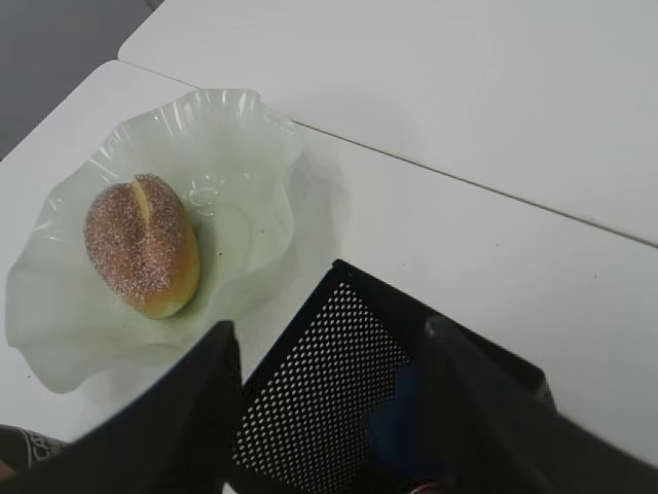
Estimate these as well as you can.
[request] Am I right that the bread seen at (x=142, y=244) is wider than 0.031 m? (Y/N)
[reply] Y
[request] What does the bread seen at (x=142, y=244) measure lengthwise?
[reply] 0.094 m
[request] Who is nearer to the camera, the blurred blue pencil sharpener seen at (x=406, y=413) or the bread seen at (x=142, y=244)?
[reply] The blurred blue pencil sharpener
